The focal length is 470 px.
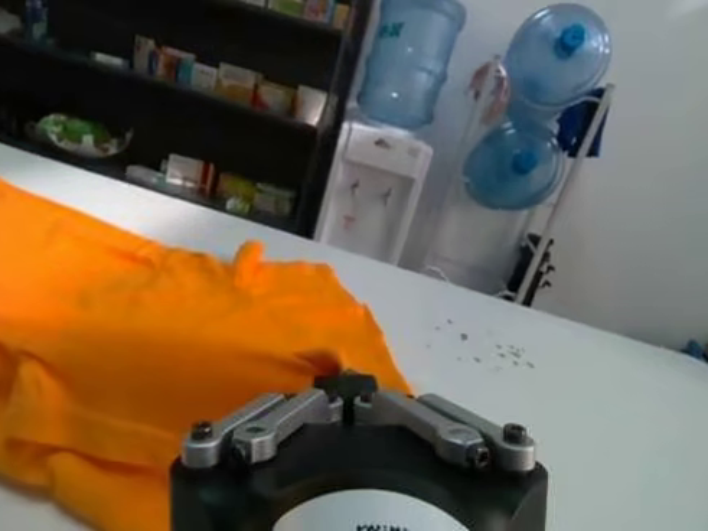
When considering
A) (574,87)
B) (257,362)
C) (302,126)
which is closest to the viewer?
(257,362)

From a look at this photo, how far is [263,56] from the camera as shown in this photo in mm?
1764

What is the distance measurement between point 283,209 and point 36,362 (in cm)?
160.0

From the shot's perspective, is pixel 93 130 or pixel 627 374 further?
pixel 93 130

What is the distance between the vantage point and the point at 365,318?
461 millimetres

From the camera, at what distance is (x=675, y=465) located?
0.40 m

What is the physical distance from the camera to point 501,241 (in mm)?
1923

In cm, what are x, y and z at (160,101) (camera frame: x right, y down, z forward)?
(-78.6, -66.3, 185.8)

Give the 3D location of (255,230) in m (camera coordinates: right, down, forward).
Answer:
(-0.133, -0.047, 0.629)

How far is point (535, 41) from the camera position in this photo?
1335mm

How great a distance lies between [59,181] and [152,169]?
1.47m

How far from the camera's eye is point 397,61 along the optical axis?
1474 mm

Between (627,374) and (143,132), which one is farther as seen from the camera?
(143,132)

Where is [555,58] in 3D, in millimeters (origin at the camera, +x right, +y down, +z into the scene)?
(538, -554, 1303)

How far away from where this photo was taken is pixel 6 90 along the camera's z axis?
6.324ft

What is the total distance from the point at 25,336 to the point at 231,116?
1.68 m

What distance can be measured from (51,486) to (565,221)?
1.95 meters

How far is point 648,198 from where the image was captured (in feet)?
6.01

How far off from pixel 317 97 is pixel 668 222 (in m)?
1.39

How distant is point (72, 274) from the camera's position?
1.310ft

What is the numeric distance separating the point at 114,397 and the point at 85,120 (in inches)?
80.28

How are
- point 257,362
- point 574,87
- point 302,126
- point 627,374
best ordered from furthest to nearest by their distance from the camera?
point 302,126 → point 574,87 → point 627,374 → point 257,362
